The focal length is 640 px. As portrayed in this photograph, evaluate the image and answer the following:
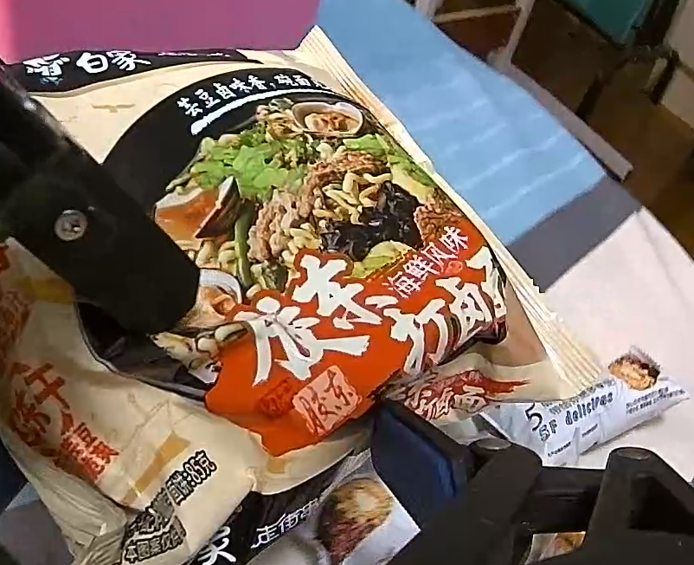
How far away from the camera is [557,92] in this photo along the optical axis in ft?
4.347

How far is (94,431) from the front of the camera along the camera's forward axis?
0.109 metres

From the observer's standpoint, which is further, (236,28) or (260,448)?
(236,28)

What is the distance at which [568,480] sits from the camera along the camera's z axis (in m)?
0.092

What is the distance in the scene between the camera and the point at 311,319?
129 millimetres

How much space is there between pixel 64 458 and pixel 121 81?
0.087 metres

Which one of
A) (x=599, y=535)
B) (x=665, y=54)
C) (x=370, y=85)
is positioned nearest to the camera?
(x=599, y=535)

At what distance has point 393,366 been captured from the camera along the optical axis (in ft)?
0.418

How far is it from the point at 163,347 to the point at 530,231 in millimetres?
290

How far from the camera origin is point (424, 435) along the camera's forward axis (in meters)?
0.112

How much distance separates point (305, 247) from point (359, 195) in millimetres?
23

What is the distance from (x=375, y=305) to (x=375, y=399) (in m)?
0.020

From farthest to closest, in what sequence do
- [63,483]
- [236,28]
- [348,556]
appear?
[236,28]
[348,556]
[63,483]

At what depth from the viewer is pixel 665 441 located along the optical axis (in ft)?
0.963

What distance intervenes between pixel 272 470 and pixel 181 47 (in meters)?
0.267

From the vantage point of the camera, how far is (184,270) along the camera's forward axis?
104mm

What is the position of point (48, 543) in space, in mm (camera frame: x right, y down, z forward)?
(-100, 93, 195)

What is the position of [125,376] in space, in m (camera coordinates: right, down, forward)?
(-0.039, 0.017, 0.110)

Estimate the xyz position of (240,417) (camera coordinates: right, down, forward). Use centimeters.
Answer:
(-1.9, 2.5, 11.5)

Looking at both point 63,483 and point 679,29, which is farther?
point 679,29

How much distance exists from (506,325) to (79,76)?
0.119 metres

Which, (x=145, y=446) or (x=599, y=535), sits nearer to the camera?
(x=599, y=535)

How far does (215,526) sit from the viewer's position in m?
0.113
